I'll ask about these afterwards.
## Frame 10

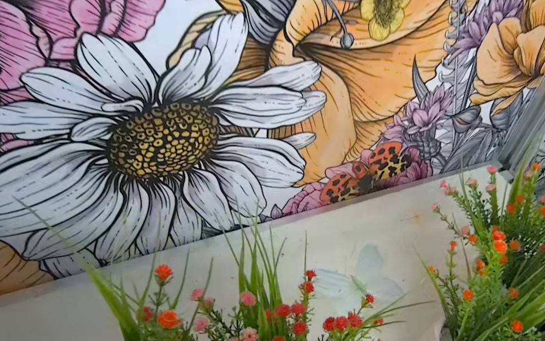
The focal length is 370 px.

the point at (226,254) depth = 47.6 centimeters.
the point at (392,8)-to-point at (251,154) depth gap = 6.2 centimeters.
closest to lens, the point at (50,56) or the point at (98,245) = The point at (50,56).
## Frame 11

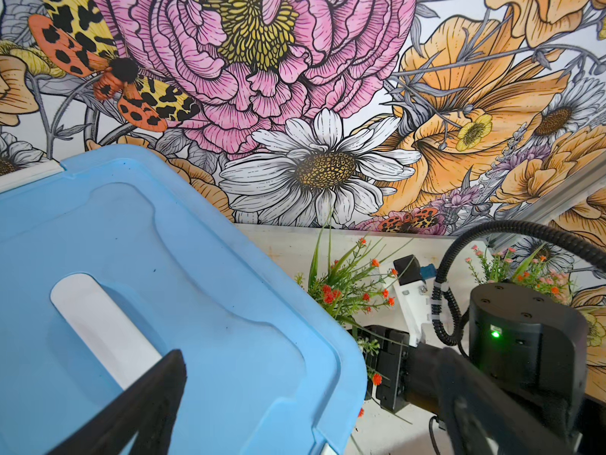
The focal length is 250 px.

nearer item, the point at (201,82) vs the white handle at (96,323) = The white handle at (96,323).
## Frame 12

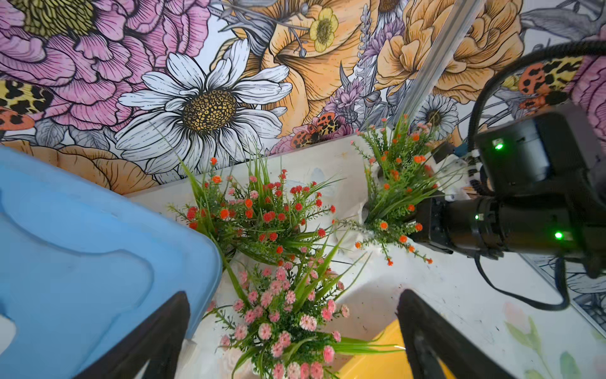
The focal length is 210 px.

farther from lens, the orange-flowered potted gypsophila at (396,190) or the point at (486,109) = The point at (486,109).
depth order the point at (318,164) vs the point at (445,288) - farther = The point at (318,164).
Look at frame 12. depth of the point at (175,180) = 47.9 centimeters.
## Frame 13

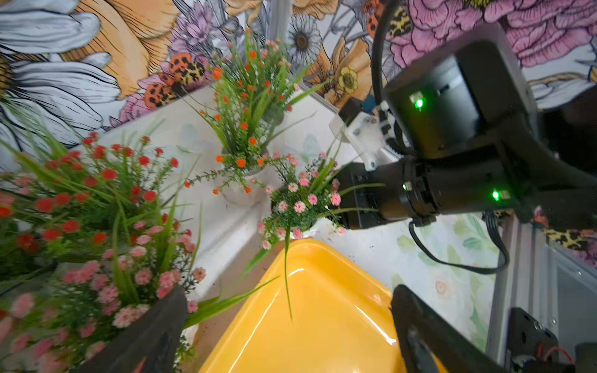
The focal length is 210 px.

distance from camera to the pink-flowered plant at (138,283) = 16.0 centimeters.
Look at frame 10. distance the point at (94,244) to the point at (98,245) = 0.4 centimeters.
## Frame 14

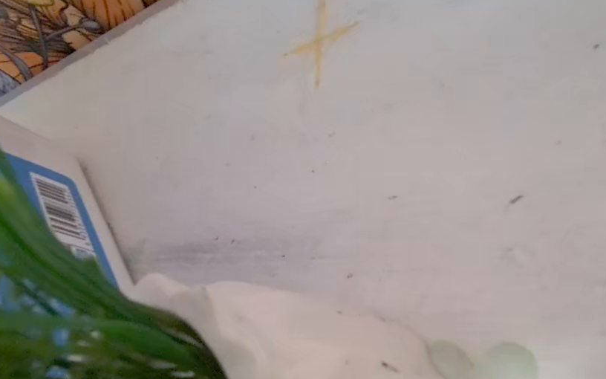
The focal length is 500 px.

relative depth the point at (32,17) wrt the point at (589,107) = 20.5 centimeters.
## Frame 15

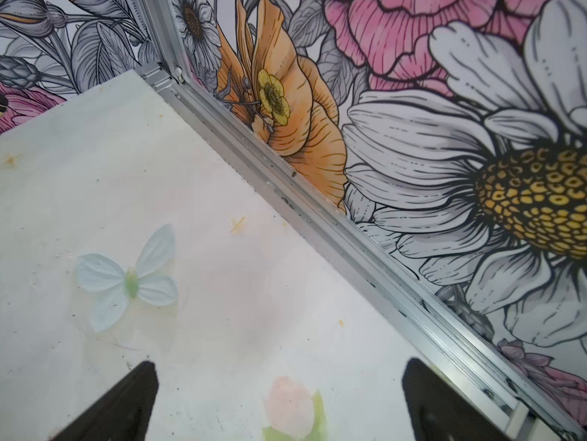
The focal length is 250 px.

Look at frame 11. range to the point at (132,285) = 20.2 centimeters.
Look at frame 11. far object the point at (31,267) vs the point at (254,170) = The point at (254,170).
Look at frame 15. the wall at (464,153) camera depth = 19.7 centimeters.
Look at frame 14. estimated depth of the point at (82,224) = 26.5 centimeters.
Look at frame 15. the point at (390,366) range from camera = 24.3 centimeters.
